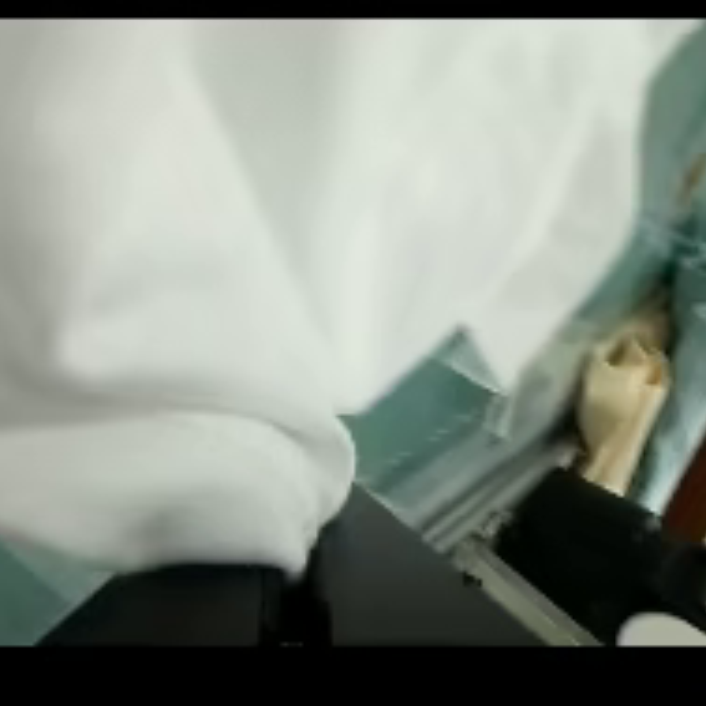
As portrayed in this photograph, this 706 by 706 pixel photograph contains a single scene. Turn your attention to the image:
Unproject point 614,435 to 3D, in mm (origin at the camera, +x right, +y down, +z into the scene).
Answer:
(177, 56, 620)

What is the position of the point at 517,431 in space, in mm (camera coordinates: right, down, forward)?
(99, 47, 549)

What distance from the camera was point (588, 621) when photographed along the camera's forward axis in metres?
0.52

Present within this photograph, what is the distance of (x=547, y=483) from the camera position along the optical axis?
1.919ft

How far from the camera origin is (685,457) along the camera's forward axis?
683mm

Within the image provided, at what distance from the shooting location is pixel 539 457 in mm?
601

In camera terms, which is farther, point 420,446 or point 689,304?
point 689,304

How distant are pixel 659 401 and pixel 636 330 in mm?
55

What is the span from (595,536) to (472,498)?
0.08 meters

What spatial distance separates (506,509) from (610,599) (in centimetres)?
7.8

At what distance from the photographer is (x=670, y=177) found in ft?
1.88

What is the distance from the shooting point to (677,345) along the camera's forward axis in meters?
0.65

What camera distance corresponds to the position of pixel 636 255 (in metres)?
0.59

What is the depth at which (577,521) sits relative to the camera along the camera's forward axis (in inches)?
22.07

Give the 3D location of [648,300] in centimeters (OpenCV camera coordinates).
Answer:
(21.7, -3.9, 67.4)

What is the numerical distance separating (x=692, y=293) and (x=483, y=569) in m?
0.29

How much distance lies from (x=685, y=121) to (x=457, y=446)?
251 millimetres

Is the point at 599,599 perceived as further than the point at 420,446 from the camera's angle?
Yes

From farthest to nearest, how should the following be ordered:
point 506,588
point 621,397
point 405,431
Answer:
1. point 621,397
2. point 506,588
3. point 405,431

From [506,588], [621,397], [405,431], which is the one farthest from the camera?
[621,397]

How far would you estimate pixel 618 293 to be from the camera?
59.3 centimetres

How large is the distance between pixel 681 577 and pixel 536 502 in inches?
3.66
